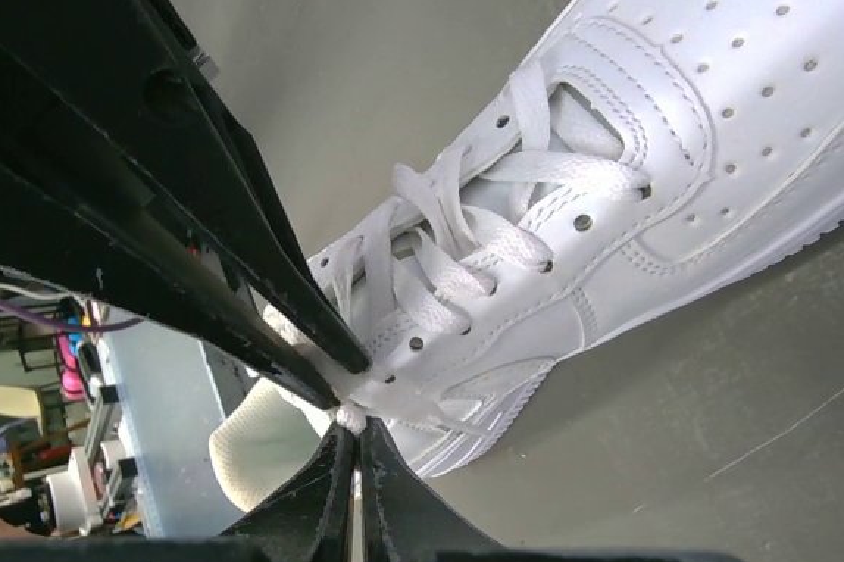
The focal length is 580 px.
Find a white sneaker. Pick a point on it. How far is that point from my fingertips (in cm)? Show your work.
Where the fingertips would meet: at (358, 430), depth ≈ 14.9 cm
White sneaker: at (656, 156), depth ≈ 12.2 cm
Forward = object depth - fingertip depth = 12.2 - 14.9 = -2.7 cm
Right of the fingertips ≈ 6.4 cm
Down from the fingertips ≈ -6.2 cm
Distance = √(forward² + right² + down²) = √((-2.7)² + 6.4² + (-6.2)²) = 9.3 cm
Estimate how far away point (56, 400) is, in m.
4.952
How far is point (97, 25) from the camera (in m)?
0.087
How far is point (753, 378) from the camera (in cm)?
17.5
